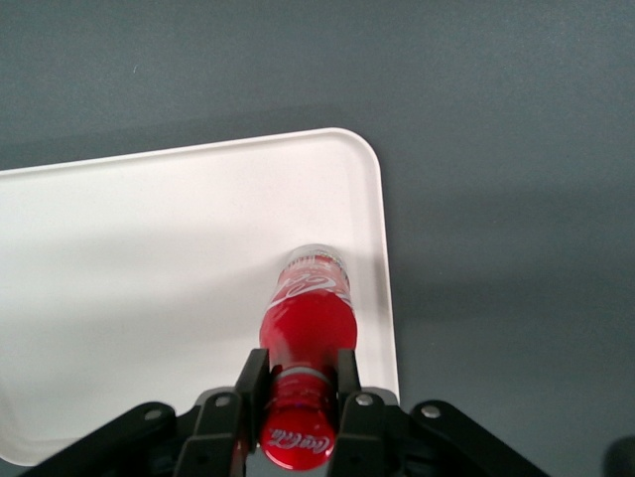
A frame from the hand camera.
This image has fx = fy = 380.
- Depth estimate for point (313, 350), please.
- 17.4cm
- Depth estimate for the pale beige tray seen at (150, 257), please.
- 31.0cm
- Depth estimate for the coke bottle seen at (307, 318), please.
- 19.5cm
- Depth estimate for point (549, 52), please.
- 27.1cm
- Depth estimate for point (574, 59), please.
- 27.2cm
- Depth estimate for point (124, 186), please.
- 29.6cm
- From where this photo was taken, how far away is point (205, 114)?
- 28.4cm
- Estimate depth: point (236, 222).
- 30.2cm
